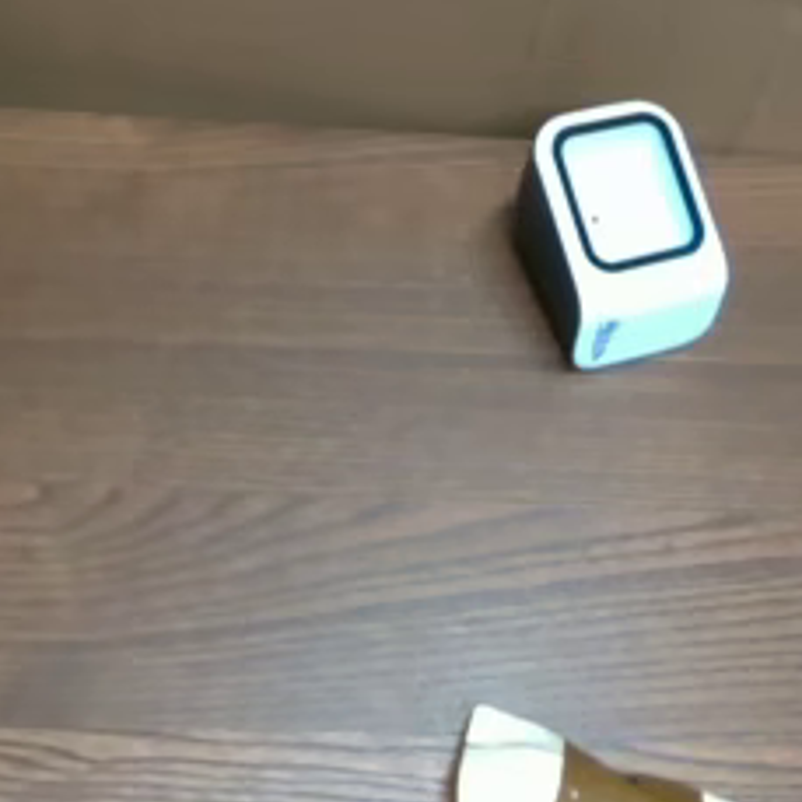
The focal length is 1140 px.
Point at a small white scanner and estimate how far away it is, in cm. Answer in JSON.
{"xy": [625, 260], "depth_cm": 60.5}
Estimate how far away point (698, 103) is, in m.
0.706
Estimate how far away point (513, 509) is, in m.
0.595
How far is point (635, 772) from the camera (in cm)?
53.0
